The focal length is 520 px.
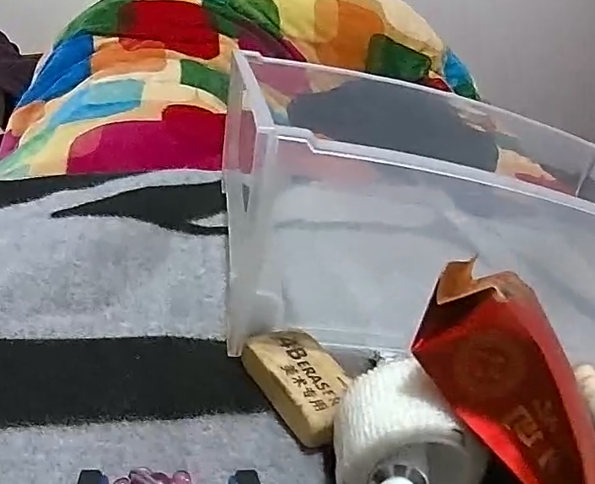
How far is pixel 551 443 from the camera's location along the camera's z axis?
10.0cm

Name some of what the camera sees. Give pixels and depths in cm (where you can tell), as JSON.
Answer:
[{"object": "white gauze roll", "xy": [408, 438], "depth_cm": 11.0}, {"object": "eraser", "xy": [307, 387], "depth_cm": 14.5}, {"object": "clear plastic bin", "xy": [467, 218]}]

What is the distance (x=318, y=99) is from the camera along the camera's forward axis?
11.73 inches

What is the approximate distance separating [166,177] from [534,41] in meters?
2.134

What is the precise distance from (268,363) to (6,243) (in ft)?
0.417

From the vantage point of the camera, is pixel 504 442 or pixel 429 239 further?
pixel 429 239

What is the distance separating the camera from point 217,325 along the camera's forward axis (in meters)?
0.179

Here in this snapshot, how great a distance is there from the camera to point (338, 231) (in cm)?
16.6

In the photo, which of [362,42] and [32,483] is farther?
[362,42]

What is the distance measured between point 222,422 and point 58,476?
0.162 feet

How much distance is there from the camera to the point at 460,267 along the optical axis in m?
0.114

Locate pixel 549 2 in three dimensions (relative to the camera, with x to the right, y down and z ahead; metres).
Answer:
(1.086, -1.028, 1.803)

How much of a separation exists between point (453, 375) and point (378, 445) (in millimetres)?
24

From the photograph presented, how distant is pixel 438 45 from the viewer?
999 mm

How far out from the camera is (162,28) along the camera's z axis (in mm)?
754

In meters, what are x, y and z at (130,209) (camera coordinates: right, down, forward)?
(-0.074, -0.016, 0.225)

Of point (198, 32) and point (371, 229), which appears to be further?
point (198, 32)

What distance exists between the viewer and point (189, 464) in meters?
0.125
